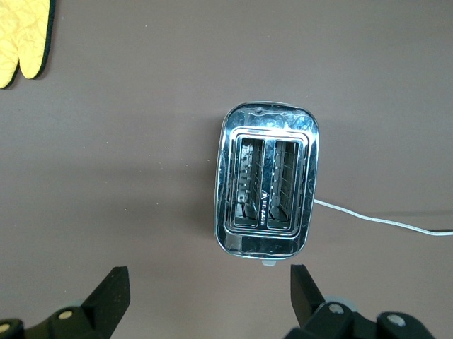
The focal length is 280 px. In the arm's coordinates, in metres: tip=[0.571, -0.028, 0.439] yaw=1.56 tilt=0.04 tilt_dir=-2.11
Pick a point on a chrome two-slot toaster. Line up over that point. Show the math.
Chrome two-slot toaster: at (268, 187)
Going straight down, the gripper lands at: (225, 192)
Offset right in the image ≈ 0.068 m
Offset up in the image ≈ 0.007 m
Image right, in the arm's axes = (cos(yaw), sin(yaw)) = (cos(1.56), sin(1.56)) = (0.011, 1.000)
Image up, in the arm's axes = (-sin(yaw), cos(yaw)) = (-1.000, 0.011)
Move = offset right · image right + offset up · image up = 0.068 · (0.011, 1.000) + 0.007 · (-1.000, 0.011) = (-0.006, 0.068) m
Goal = tip + move = (0.571, -0.028) + (-0.006, 0.068) = (0.565, 0.040) m
Length of the move = √((-0.006)² + 0.068²) = 0.068 m
Lined up to begin with (within 0.02 m)? 0.068 ≥ 0.02, so no
